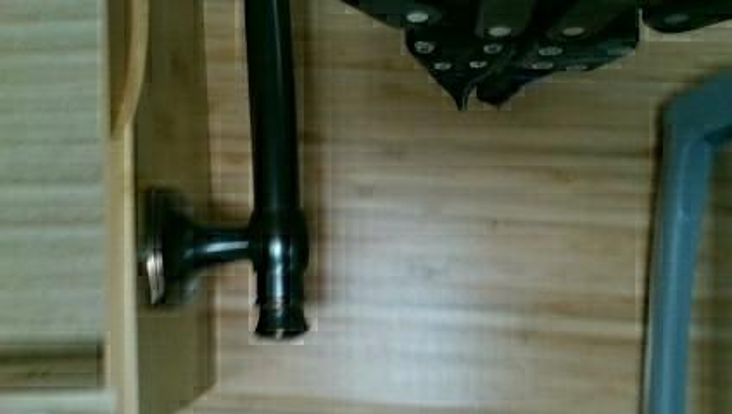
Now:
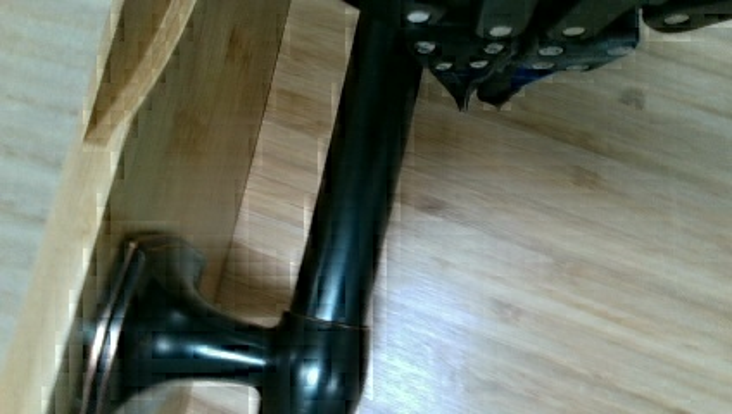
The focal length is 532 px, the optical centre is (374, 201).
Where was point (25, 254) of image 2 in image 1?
[75, 242]
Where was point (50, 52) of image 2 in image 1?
[51, 106]
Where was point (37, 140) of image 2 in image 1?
[60, 166]
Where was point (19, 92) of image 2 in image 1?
[38, 138]
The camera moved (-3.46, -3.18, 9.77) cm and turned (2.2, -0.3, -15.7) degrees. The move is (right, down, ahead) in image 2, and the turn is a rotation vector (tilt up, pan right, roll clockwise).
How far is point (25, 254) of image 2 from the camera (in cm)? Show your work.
In image 1: (75, 242)
Lens distortion: small
Without the rotation = (75, 242) rotated by (-2.2, 0.3, 15.7) degrees = (76, 180)
Parallax in y = 180 - 254 = -74 px
Pixels from centre = 180 - 201 = -21 px
Depth = (focal length · move down - pixels from centre · move ahead) / parallax = (532 · (-3.18) - (-21) · 9.77) / (-74) = (-1691.76 - (-205.17)) / (-74) = -1486.59 / (-74) = 20.1 cm
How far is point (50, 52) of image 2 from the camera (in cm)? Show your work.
In image 1: (51, 106)
Lens distortion: small
Without the rotation = (51, 106) rotated by (-2.2, 0.3, 15.7) degrees = (92, 45)
Parallax in x = 92 - 50 = 42 px
Pixels from centre = 92 - 374 = -282 px
Depth = (focal length · move right - pixels from centre · move ahead) / parallax = (532 · (-3.46) - (-282) · 9.77) / 42 = (-1840.72 - (-2755.14)) / 42 = 914.42 / 42 = 21.8 cm
